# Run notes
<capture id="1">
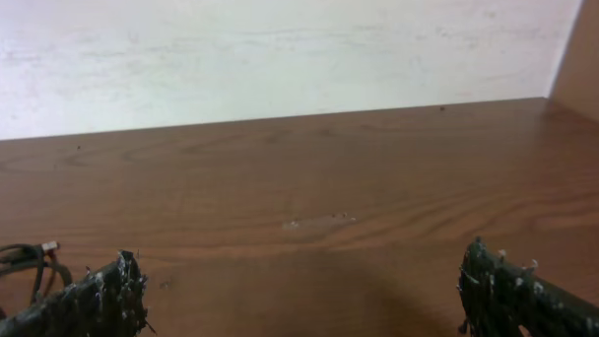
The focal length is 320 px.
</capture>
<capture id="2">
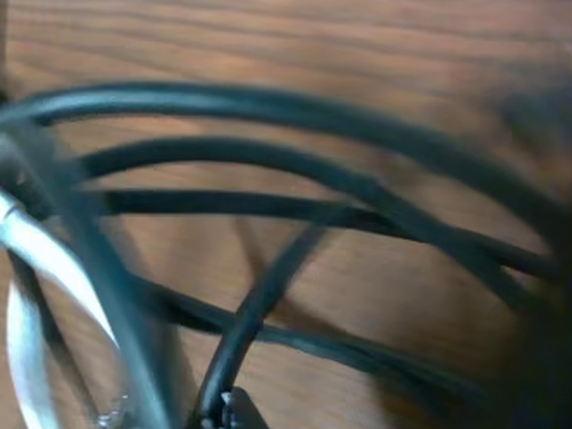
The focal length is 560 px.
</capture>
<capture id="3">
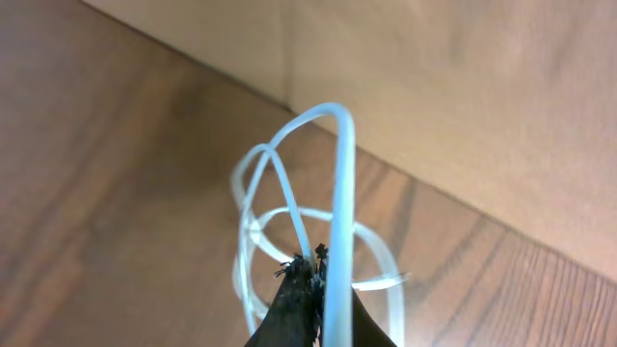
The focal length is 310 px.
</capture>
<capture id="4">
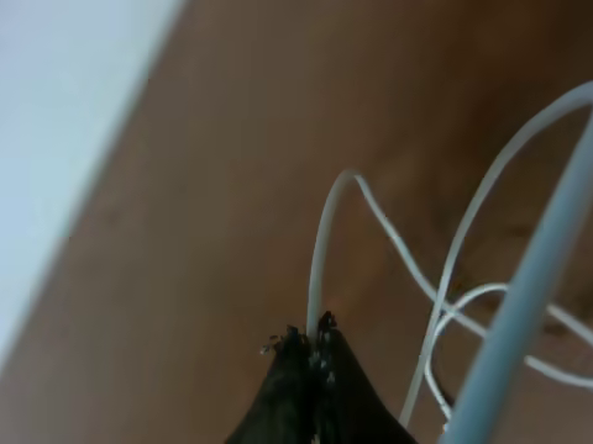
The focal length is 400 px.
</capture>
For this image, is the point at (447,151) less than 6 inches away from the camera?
no
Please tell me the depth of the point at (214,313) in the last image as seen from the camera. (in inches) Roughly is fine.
The point at (214,313) in the last image sits about 13 inches away.
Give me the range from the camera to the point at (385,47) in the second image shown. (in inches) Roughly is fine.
Close to 8 inches.
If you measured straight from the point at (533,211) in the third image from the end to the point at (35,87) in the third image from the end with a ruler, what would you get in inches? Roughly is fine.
About 9 inches.
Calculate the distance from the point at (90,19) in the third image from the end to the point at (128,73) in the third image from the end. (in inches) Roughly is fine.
2 inches
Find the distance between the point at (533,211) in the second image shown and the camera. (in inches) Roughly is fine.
The depth is 6 inches.
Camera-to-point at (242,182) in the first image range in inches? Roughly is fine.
The depth is 17 inches.
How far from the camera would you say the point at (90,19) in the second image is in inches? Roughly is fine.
Looks like 11 inches.
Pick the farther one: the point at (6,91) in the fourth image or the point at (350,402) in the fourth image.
Farther: the point at (6,91) in the fourth image
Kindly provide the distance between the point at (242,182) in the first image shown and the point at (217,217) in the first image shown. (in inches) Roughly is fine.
3 inches or so.
